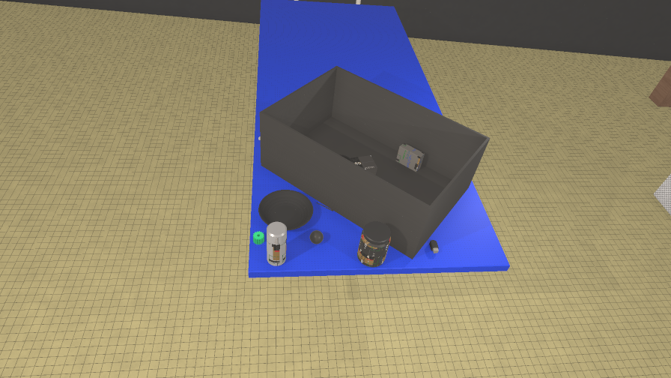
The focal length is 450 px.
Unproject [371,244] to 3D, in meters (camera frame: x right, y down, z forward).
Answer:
(0.096, 0.150, 1.201)

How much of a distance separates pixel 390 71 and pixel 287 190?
37.07 inches

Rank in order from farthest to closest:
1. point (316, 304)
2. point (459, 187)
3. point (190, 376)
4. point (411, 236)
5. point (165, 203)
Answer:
point (165, 203), point (316, 304), point (190, 376), point (459, 187), point (411, 236)

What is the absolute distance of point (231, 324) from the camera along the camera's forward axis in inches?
69.91

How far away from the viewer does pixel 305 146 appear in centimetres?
132.4

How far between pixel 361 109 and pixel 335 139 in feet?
0.48

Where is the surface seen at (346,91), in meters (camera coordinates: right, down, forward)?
(0.040, -0.357, 1.642)

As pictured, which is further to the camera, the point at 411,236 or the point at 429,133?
the point at 429,133

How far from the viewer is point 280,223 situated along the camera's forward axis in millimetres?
1175

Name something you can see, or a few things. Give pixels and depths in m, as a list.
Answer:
- bowl (286, 208): 1.389 m
- ball (316, 237): 1.281 m
- can (276, 243): 1.164 m
- jar (374, 244): 1.196 m

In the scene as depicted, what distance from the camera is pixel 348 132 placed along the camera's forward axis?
1.70 metres

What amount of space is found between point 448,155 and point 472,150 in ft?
0.30

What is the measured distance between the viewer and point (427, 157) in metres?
1.58

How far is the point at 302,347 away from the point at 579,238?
5.030 ft

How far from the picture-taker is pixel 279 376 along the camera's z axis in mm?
1651

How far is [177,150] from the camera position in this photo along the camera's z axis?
2467mm

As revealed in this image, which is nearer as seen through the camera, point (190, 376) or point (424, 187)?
point (424, 187)

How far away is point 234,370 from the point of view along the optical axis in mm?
1648
